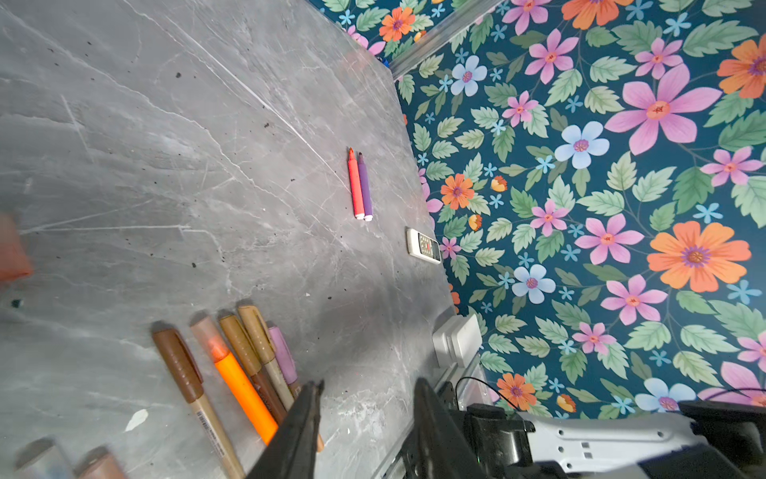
In this image, how far are the gripper's fingertips from the cap at x=174, y=351? (in cm) Reply in plain English.
Distance from the fingertips to the cap at x=174, y=351: 19.0 cm.
